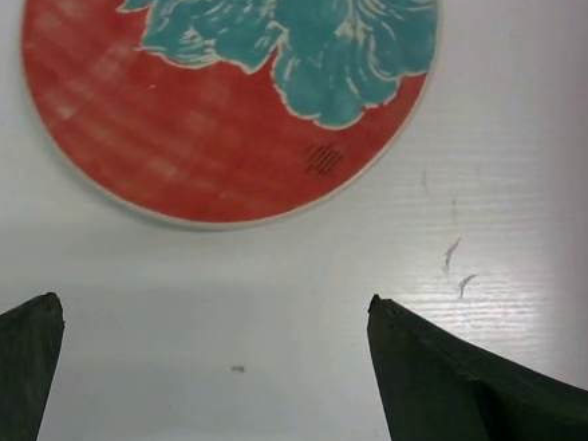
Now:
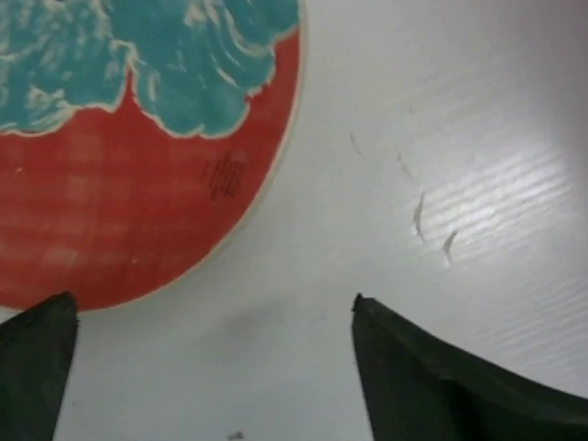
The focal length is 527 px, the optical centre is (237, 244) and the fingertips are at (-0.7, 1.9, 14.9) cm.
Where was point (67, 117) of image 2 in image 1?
[210, 62]
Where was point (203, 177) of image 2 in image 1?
[305, 153]
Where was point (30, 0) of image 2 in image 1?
out of view
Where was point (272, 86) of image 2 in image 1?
[387, 107]
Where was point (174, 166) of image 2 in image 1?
[283, 136]
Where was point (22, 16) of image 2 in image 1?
out of view
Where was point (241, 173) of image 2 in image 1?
[337, 162]
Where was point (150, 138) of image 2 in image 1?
[271, 107]
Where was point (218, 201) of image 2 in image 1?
[311, 176]
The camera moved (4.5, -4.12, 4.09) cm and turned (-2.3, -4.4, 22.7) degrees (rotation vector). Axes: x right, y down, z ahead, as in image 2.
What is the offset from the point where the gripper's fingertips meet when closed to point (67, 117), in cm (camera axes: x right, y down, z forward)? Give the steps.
Same point in image 1: (210, 62)
Lens distortion: small
With the camera's turn undone = (210, 62) rotated by (2.3, 4.4, -22.7) degrees = (177, 57)
Disparity in x = 177 − 67 = 110 px
Pixels from centre = 177 − 237 = -60 px
Depth = (focal length × move right − pixels from centre × move ahead) ÷ disparity = (527 × 4.5 − (-60) × 4.09) ÷ 110 = (2371.5 − (-245.4)) ÷ 110 = 2616.9 ÷ 110 = 23.8 cm
Right of the camera = (x − centre x) × depth ÷ focal length = (67 − 237) × 23.8 ÷ 527 = -7.7 cm
Down from the camera = (y − centre y) × depth ÷ focal length = (117 − 244) × 23.8 ÷ 527 = -5.7 cm
From the fingertips = (right, down, depth) − fingertips = (-7.7, -5.7, 23.8) − (-0.7, 1.9, 14.9) = (-7.0, -7.6, 8.9) cm
Between the fingers? no
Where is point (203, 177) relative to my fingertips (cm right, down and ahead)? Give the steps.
Same point in image 1: (305, 153)
Lens distortion: small
With the camera's turn undone = (305, 153) rotated by (2.3, 4.4, -22.7) degrees = (301, 103)
Disparity in x = 301 − 203 = 98 px
Pixels from centre = 301 − 237 = 64 px
Depth = (focal length × move right − pixels from centre × move ahead) ÷ disparity = (527 × 4.5 − 64 × 4.09) ÷ 98 = (2371.5 − 261.76) ÷ 98 = 2109.74 ÷ 98 = 21.5 cm
Right of the camera = (x − centre x) × depth ÷ focal length = (203 − 237) × 21.5 ÷ 527 = -1.4 cm
Down from the camera = (y − centre y) × depth ÷ focal length = (177 − 244) × 21.5 ÷ 527 = -2.7 cm
From the fingertips = (right, down, depth) − fingertips = (-1.4, -2.7, 21.5) − (-0.7, 1.9, 14.9) = (-0.7, -4.6, 6.6) cm
Between the fingers? no
